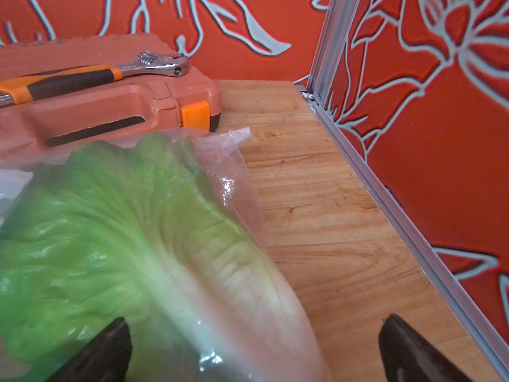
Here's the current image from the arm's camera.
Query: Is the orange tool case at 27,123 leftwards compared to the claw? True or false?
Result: True.
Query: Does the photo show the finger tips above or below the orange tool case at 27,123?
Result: Below.
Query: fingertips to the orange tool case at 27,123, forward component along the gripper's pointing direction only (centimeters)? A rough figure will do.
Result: Approx. 16 centimeters.
